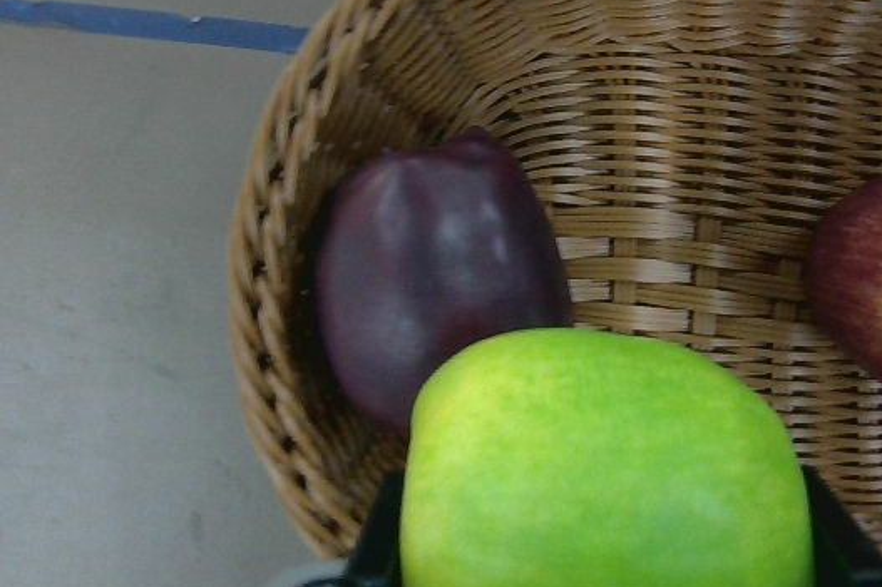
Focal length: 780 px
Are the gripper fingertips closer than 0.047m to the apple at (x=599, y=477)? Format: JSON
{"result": true}
